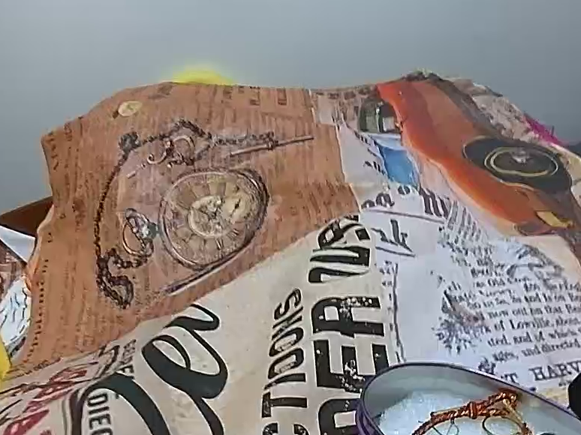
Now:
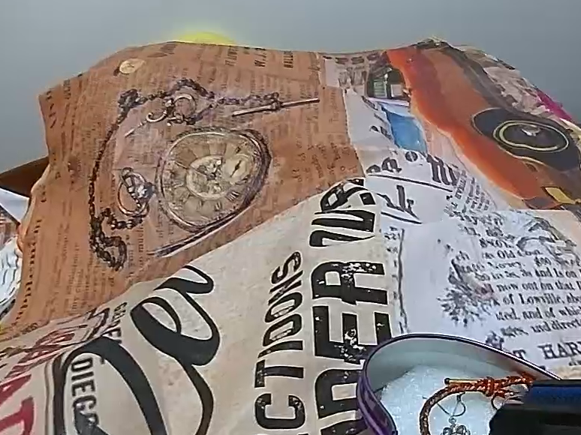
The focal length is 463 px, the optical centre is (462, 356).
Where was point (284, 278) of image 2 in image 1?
[286, 314]
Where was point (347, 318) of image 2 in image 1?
[346, 350]
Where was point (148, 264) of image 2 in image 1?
[154, 302]
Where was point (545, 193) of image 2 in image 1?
[536, 218]
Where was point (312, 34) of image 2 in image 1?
[305, 68]
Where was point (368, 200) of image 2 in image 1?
[363, 236]
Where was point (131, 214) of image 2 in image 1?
[136, 253]
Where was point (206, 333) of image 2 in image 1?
[214, 368]
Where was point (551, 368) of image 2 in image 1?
[541, 389]
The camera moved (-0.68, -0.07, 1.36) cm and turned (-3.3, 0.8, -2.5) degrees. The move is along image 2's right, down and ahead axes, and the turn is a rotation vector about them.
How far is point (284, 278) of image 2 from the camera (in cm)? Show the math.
In image 1: (286, 314)
Lens distortion: too large to triangulate
Depth by eye ≈ 24.6 cm
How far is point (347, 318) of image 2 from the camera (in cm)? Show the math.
In image 1: (346, 350)
Lens distortion: small
With the camera's turn undone = (346, 350) rotated by (3.3, -0.8, 2.5) degrees = (340, 318)
Parallax in x = 340 − 347 = -7 px, too small to triangulate
Depth by eye ≈ 22.6 cm
